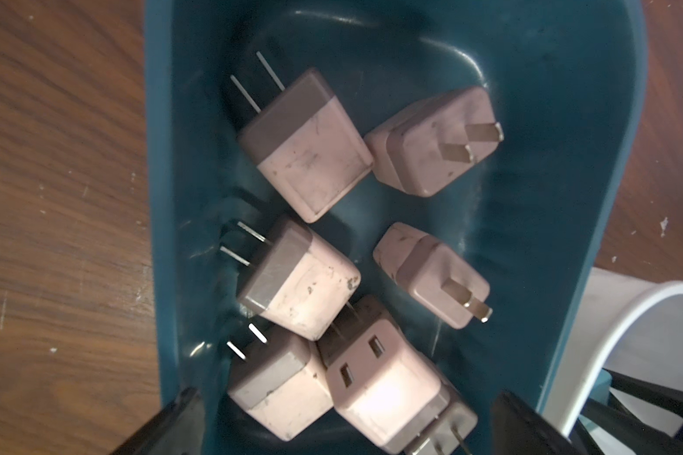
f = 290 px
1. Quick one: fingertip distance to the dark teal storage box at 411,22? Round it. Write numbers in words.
Six inches
